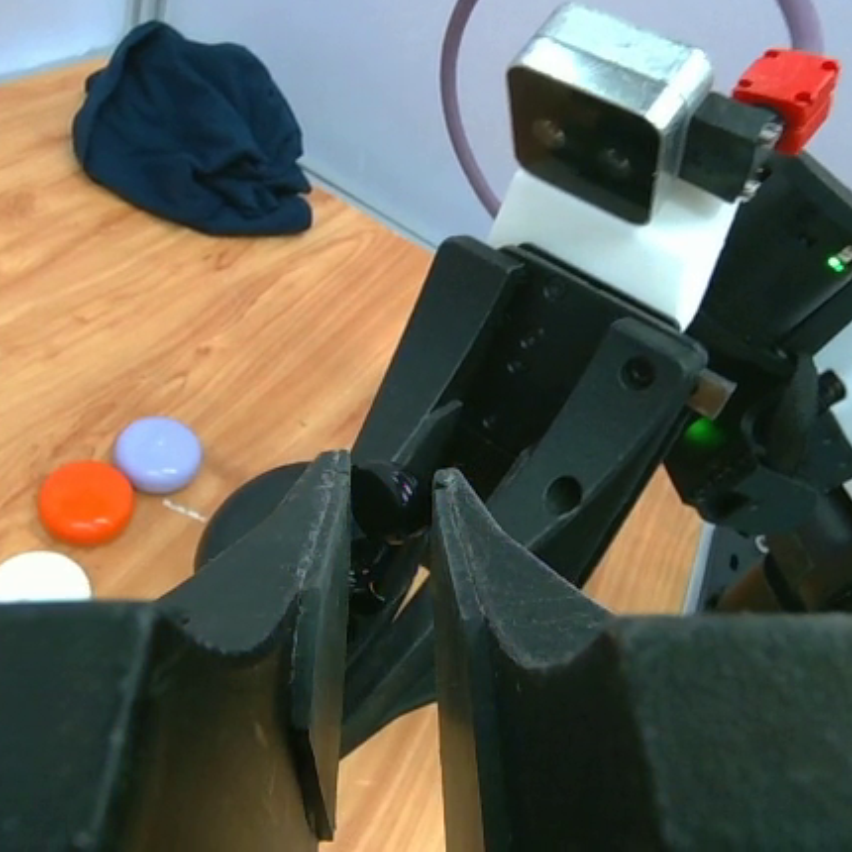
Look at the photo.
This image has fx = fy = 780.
Hey, can you tell me if the lavender case at [159, 452] is wider than 0.77 inches? True or false?
true
Which 3D move takes the orange case at [86, 500] to the white case at [36, 581], stated as camera left/right, up/down and forward/back distances? (in inches)
0.3 inches left, then 1.3 inches down, then 1.6 inches back
Is the lavender case at [159, 452] down or up from the white case at [36, 581] as it appears in the image?
up
